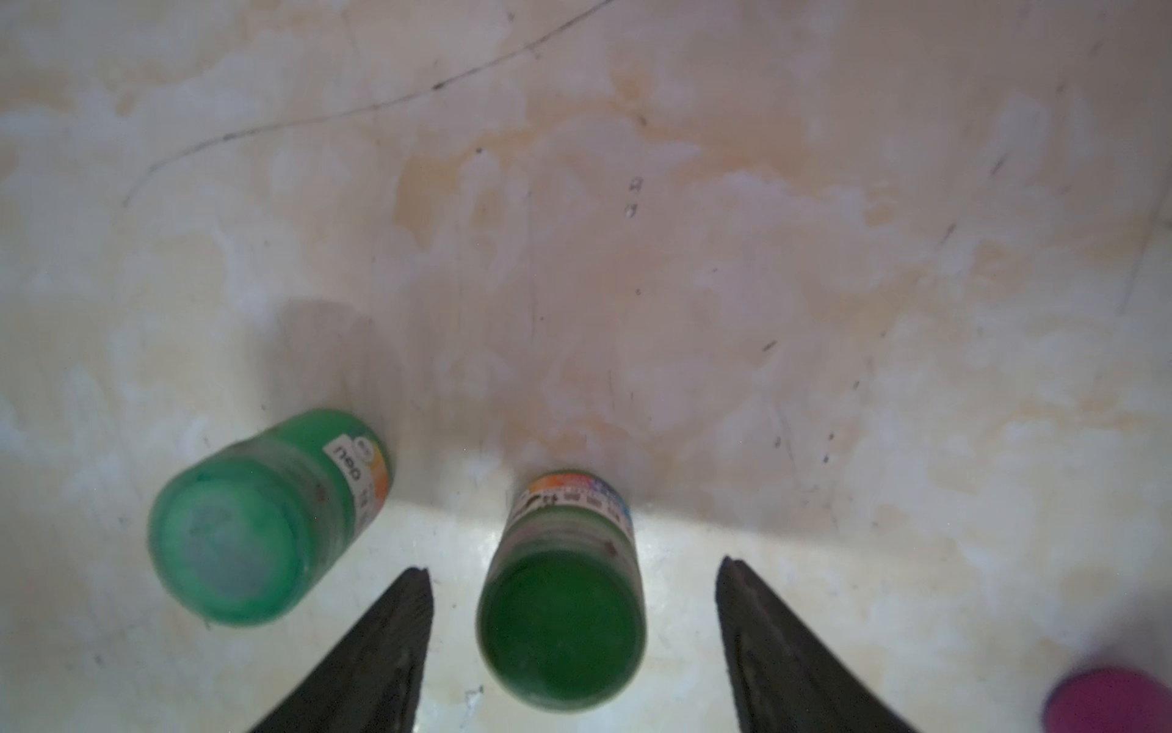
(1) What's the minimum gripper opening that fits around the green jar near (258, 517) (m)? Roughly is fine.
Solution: Approximately 0.03 metres.
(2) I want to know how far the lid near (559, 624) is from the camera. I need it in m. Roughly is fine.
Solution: Approximately 0.08 metres.
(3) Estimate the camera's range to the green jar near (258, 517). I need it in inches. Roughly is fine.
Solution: Approximately 3 inches.
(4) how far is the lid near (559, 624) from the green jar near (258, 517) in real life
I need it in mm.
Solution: Approximately 59 millimetres.
